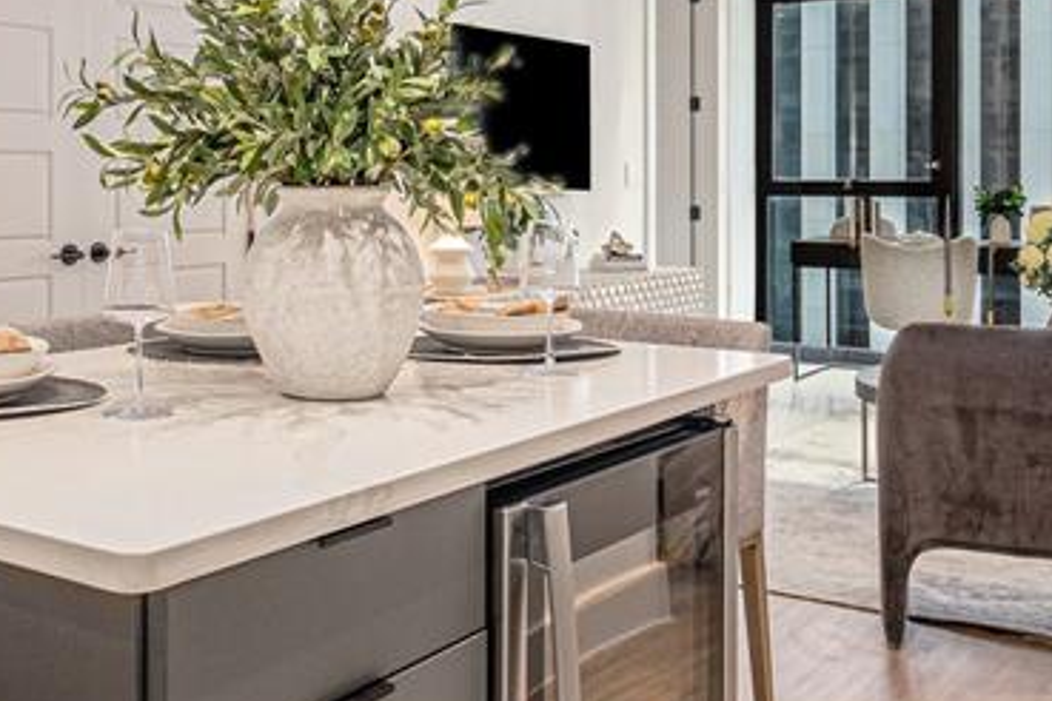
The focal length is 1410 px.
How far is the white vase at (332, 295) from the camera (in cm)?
159.4
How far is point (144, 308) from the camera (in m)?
1.57
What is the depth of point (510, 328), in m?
1.98
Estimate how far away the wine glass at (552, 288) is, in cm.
195.7
